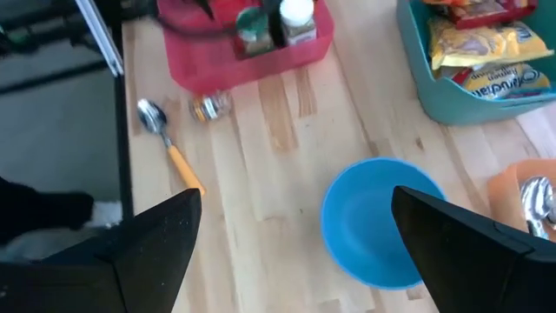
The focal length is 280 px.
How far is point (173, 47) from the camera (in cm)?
45.8
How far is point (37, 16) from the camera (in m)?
0.550
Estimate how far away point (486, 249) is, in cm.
6.6
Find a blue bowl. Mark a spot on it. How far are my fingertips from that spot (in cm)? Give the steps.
Where the fingertips would meet: at (303, 203), depth ≈ 10.9 cm
Blue bowl: at (369, 221), depth ≈ 38.7 cm
Ahead = object depth − fingertip depth = 38.7 − 10.9 = 27.8 cm
Right of the fingertips ≈ 11.7 cm
Down from the fingertips ≈ 7.2 cm
Total distance = √(ahead² + right² + down²) = √(27.8² + 11.7² + 7.2²) = 31.0 cm
